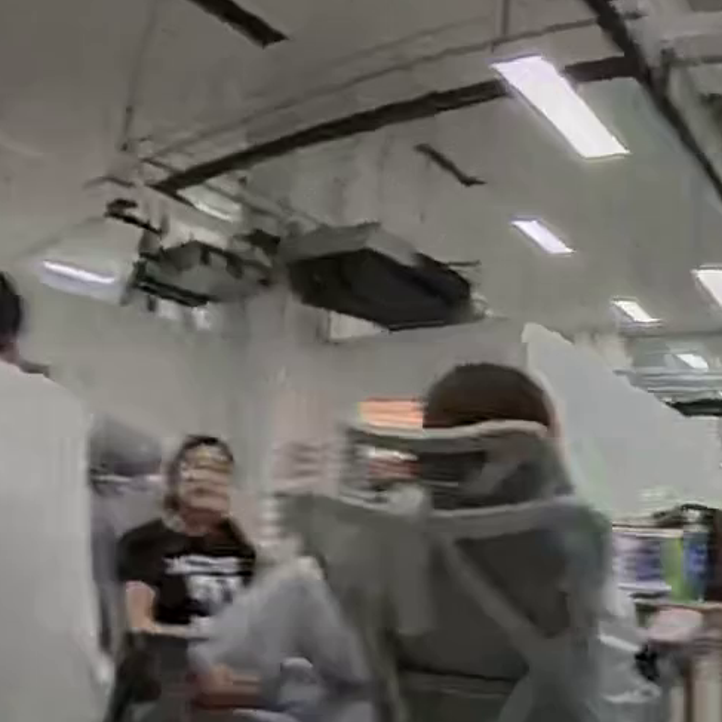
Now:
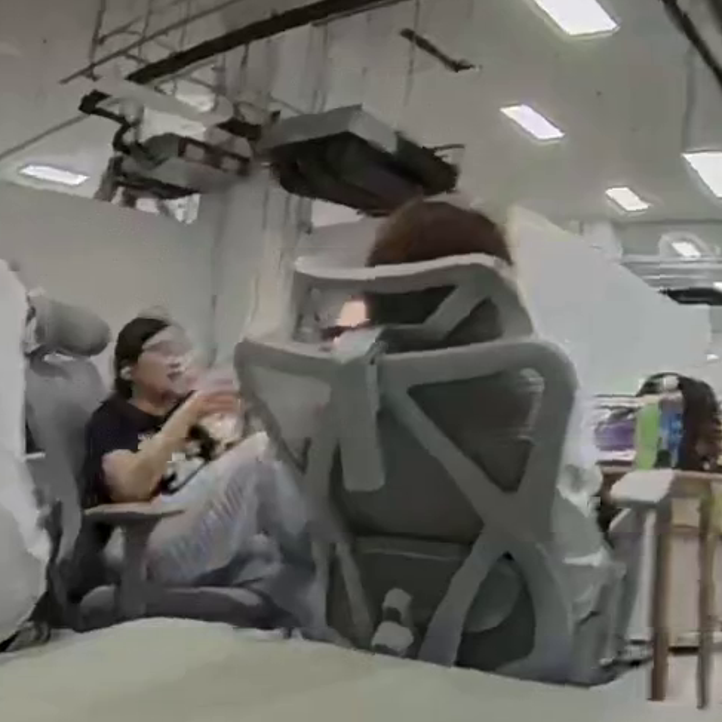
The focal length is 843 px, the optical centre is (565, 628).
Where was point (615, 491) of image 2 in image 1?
[651, 632]
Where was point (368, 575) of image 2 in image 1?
[416, 710]
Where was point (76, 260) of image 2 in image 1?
[102, 360]
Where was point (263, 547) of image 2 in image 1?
[303, 670]
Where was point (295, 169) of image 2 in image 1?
[312, 282]
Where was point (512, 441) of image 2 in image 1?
[553, 591]
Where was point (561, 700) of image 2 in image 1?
out of view
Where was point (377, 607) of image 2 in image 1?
out of view
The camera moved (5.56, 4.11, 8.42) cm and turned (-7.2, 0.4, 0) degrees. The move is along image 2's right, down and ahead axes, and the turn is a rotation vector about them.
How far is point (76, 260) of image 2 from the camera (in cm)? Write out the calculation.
In image 1: (102, 360)
Lens distortion: too large to triangulate
Depth by eye ≈ 583.6 cm
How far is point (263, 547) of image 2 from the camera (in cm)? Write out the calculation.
In image 1: (303, 670)
Lens distortion: too large to triangulate
Depth by eye ≈ 178.0 cm
